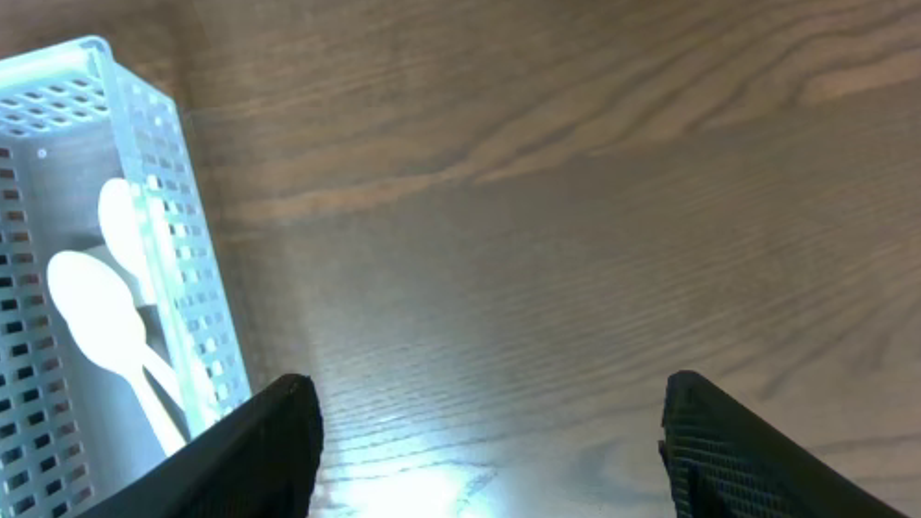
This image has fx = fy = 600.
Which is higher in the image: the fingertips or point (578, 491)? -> the fingertips
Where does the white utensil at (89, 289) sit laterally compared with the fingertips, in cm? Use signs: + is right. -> -24.0
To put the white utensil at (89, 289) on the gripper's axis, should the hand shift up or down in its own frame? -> down
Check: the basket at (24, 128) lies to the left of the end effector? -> yes
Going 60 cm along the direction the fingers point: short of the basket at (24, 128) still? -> no
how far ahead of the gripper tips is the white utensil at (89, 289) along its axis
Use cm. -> 23.4
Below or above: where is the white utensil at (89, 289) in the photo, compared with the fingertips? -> above
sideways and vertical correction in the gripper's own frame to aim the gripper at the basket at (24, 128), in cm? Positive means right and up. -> (-28.4, -4.1)
